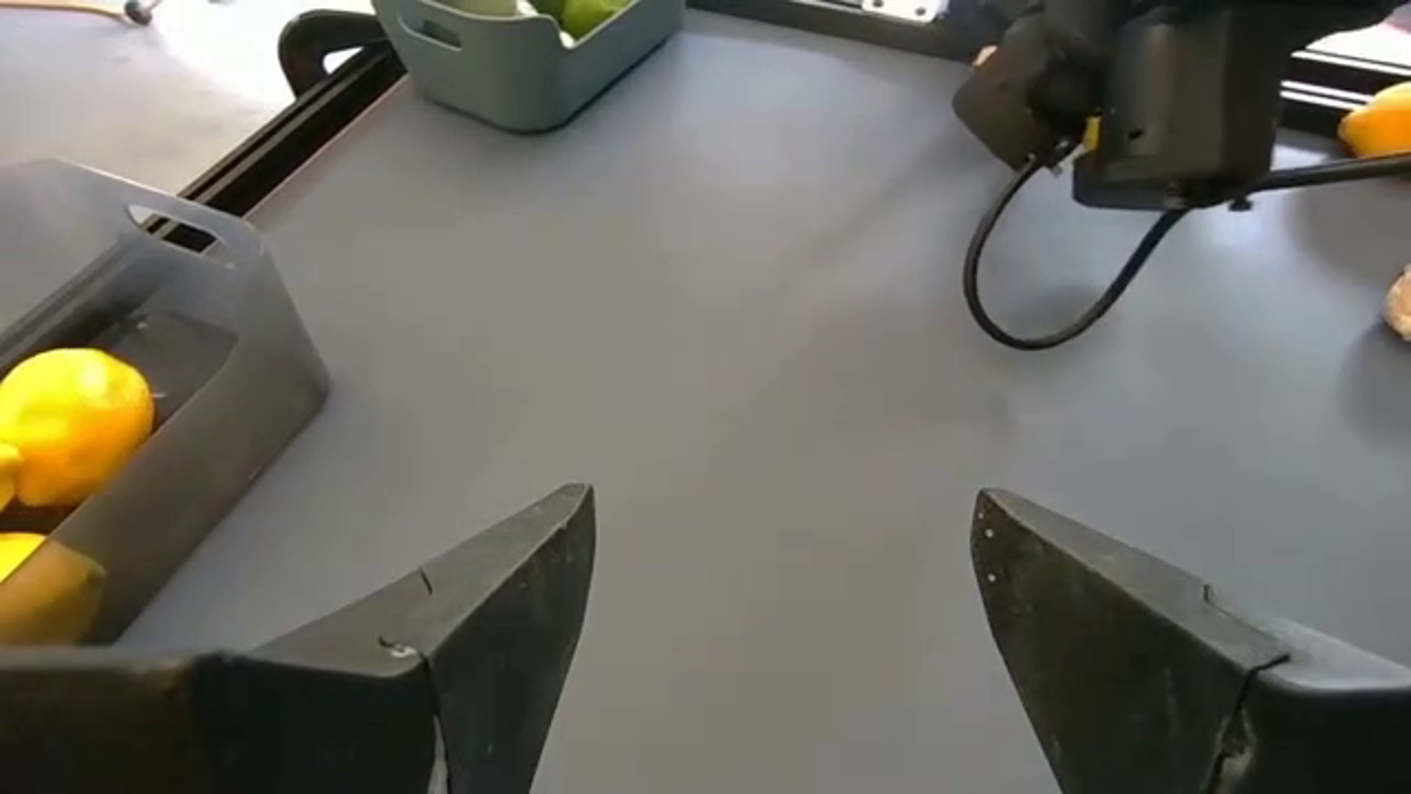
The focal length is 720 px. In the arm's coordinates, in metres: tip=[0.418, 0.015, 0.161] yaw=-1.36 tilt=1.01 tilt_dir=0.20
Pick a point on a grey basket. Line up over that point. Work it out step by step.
Grey basket: pixel (188, 312)
Spot straight below the gripper: (736, 762)
Offset right in the picture ≈ -0.265 m
Offset up in the picture ≈ 0.195 m
Picture right, in the arm's axes = (cos(yaw), sin(yaw)) = (cos(-1.36), sin(-1.36)) = (0.209, -0.978)
Picture up, in the arm's axes = (-sin(yaw), cos(yaw)) = (0.978, 0.209)
Move = offset right × picture right + offset up × picture up = -0.265 × (0.209, -0.978) + 0.195 × (0.978, 0.209) = (0.135, 0.300) m
New position = tip + move = (0.418, 0.015) + (0.135, 0.300) = (0.553, 0.315) m
Distance to move = √(0.135² + 0.300²) = 0.329 m
Already lined up (within 0.02 m)? 0.329 ≥ 0.02, so no
